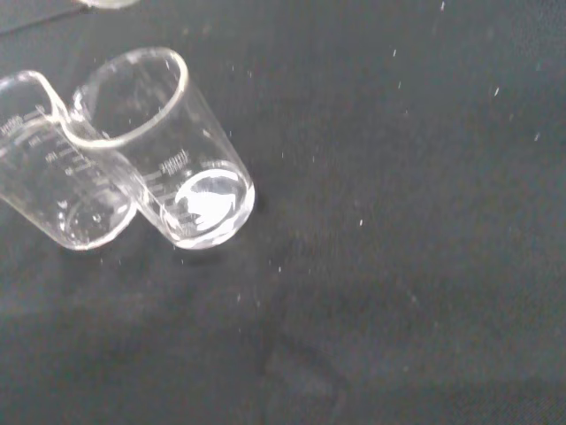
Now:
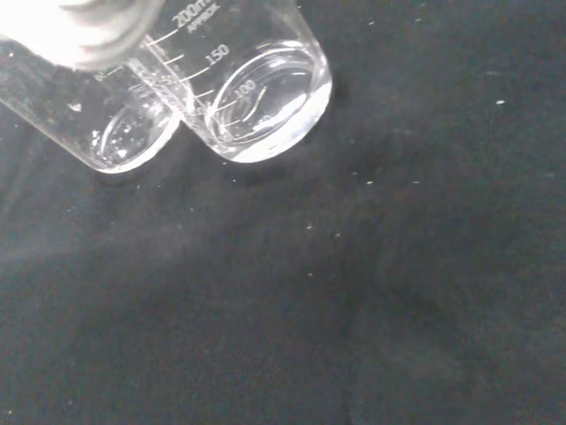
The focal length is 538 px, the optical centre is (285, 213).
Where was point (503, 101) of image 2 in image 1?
[363, 222]
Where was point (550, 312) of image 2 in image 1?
[381, 355]
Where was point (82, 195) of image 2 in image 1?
[51, 265]
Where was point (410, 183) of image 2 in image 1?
[306, 272]
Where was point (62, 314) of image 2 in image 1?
[39, 361]
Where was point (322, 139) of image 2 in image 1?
[248, 236]
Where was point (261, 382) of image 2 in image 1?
[204, 405]
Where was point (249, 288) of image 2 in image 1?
[195, 340]
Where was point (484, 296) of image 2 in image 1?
[346, 345]
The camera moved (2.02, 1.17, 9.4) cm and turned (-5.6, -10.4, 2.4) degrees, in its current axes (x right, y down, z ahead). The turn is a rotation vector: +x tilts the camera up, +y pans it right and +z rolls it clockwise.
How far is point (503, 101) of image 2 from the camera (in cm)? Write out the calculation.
Match in image 1: (363, 222)
Lens distortion: small
With the camera's turn undone = (363, 222) rotated by (5.6, 10.4, -2.4) degrees = (466, 163)
Shift in y = 163 - 101 = 62 px
Pixels from centre = 163 - 213 = -50 px
Depth = (focal length * move down - pixels from centre * move ahead) / shift = (538 * 1.17 - (-50) * 9.4) / 62 = (629.46 - (-470)) / 62 = 1099.46 / 62 = 17.7 cm
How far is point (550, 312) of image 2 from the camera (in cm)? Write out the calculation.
Match in image 1: (381, 355)
Lens distortion: small
With the camera's turn undone = (381, 355) rotated by (5.6, 10.4, -2.4) degrees = (488, 299)
Shift in x = 488 - 550 = -62 px
Pixels from centre = 488 - 285 = 203 px
Depth = (focal length * move right - pixels from centre * move ahead) / shift = (538 * 2.02 - 203 * 9.4) / (-62) = (1086.76 - 1908.2) / (-62) = -821.44 / (-62) = 13.2 cm
